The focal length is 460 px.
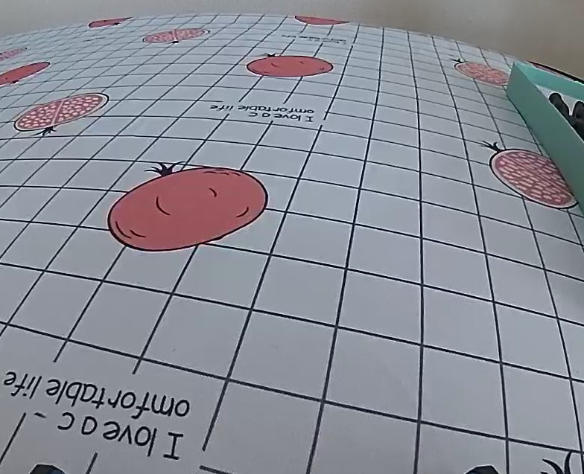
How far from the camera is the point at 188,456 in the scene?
0.108m

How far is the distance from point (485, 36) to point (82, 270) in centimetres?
59.2

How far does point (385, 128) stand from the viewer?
271 mm

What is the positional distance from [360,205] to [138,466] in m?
0.143

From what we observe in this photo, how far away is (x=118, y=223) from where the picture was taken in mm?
187

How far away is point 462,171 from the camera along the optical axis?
0.237 metres

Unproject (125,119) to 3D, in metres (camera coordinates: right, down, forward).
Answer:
(-0.104, -0.080, 0.275)

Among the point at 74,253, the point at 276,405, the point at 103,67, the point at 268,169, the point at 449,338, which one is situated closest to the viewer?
the point at 276,405

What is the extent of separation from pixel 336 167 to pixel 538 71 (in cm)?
25.5

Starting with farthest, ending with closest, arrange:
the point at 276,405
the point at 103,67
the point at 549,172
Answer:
the point at 103,67 → the point at 549,172 → the point at 276,405

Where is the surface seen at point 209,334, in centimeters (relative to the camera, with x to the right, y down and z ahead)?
(-2.6, 3.1, 14.2)

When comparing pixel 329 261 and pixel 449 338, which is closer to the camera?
pixel 449 338

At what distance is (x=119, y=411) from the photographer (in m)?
0.118

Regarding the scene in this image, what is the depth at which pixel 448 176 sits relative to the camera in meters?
0.230

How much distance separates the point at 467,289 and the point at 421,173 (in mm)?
84

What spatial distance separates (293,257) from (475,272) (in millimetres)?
73

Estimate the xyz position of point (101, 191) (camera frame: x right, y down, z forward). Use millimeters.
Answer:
(-90, -25, 208)

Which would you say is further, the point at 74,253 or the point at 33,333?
the point at 74,253

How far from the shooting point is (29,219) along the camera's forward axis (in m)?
0.191

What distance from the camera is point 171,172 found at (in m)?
0.220

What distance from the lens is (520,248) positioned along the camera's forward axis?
0.618 feet
